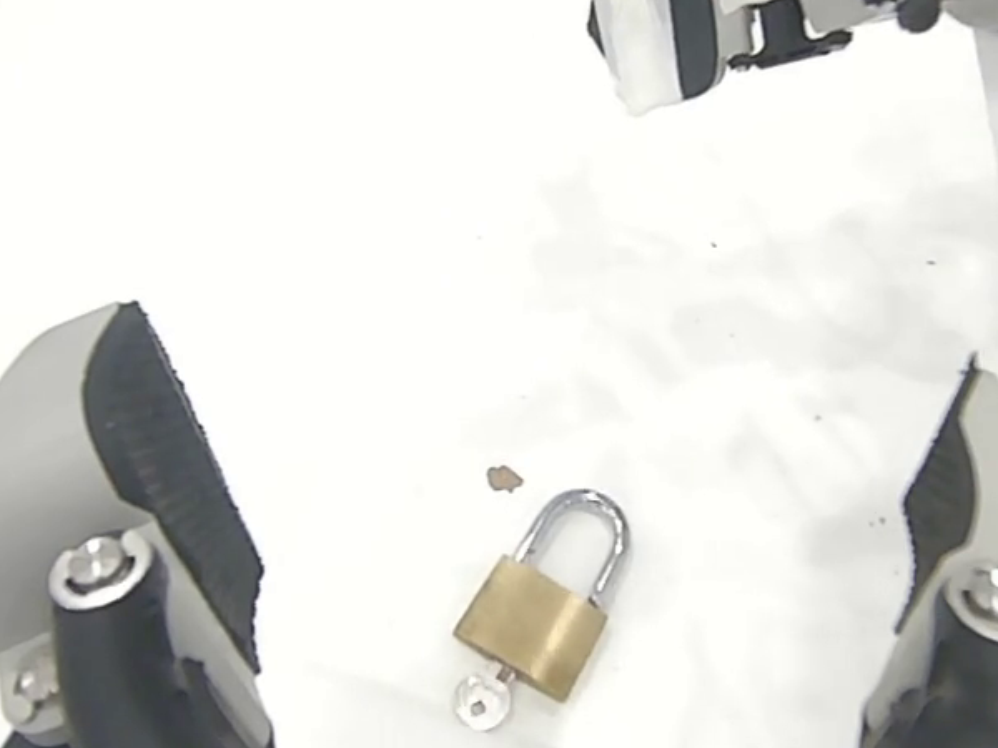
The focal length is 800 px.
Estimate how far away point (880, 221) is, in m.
0.442
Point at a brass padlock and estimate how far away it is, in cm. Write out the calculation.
Pixel: (538, 629)
Opposite edges: (477, 729), (599, 494)
Size in pixels = √((599 − 477)² + (729 − 494)²) = 265 px
True size ≈ 9.6 cm
Distance = focal length × true size / size in pixels = 800 × 9.6 / 265 = 29.0 cm
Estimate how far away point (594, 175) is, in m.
0.424
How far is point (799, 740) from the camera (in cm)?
27.8
